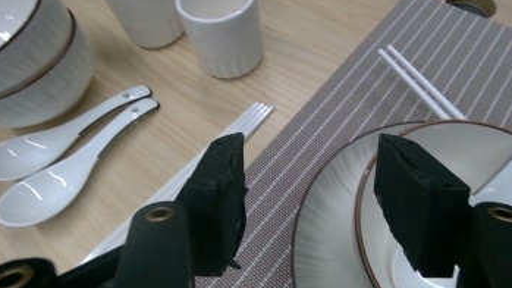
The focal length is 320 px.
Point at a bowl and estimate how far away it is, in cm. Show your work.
Location: (35, 103)
Endpoints: (0, 125), (88, 45)
Size in the image = √((88 - 0)² + (125 - 45)²) = 119 px
Physical size ≈ 8.6 cm
Depth = focal length × physical size / size in the image = 320 × 8.6 / 119 = 23.1 cm
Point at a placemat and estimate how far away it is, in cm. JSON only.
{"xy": [499, 72], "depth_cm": 28.2}
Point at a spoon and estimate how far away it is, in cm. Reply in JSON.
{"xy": [41, 194], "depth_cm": 23.0}
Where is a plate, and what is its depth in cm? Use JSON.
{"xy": [470, 146], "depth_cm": 17.9}
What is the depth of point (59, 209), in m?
0.224
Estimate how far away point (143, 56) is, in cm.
31.5
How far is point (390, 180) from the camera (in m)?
0.089
